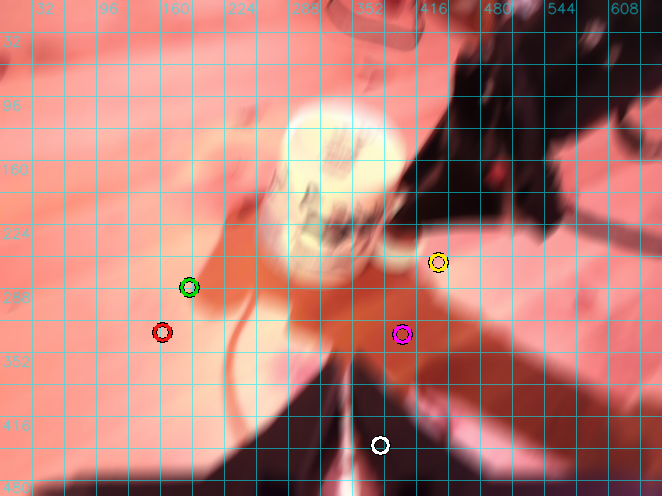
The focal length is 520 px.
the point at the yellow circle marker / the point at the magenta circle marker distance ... 70 mm.
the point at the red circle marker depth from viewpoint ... 291 mm.
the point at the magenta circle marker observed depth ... 329 mm.
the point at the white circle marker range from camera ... 87 mm.
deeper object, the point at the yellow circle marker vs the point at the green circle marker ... The point at the yellow circle marker.
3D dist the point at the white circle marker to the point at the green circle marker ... 245 mm.
